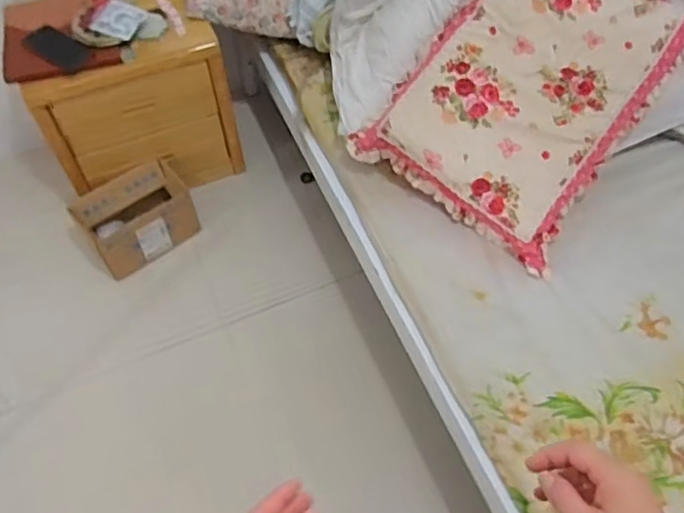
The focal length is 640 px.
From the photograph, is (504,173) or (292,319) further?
(292,319)

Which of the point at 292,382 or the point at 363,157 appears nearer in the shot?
the point at 363,157

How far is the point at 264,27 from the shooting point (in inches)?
64.63

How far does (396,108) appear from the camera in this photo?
127.9cm

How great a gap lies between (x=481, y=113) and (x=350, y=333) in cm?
71.9

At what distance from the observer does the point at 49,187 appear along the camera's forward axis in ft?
6.163

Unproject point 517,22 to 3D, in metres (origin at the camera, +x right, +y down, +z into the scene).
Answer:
(0.365, -0.485, 1.291)

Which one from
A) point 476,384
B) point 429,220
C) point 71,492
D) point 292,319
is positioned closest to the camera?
point 476,384

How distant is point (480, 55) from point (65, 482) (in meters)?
1.335

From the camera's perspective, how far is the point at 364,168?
1.439 meters

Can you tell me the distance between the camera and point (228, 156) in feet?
6.158

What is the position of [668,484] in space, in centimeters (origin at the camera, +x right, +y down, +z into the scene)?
(55.3, 38.5, 109.1)

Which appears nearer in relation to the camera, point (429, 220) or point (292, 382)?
point (429, 220)

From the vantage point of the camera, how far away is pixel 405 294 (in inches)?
52.10

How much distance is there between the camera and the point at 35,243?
6.224 feet

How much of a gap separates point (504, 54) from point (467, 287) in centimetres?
48.3

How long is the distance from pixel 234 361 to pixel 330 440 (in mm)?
319

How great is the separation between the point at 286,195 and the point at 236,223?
174mm

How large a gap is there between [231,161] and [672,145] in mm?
1196

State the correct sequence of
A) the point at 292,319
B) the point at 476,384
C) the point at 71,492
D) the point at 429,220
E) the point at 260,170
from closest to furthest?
the point at 476,384
the point at 429,220
the point at 71,492
the point at 292,319
the point at 260,170

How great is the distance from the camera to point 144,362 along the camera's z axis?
163.2cm

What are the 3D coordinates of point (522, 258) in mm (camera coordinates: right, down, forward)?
(370, 3, 1300)

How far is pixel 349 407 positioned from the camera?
166.6cm
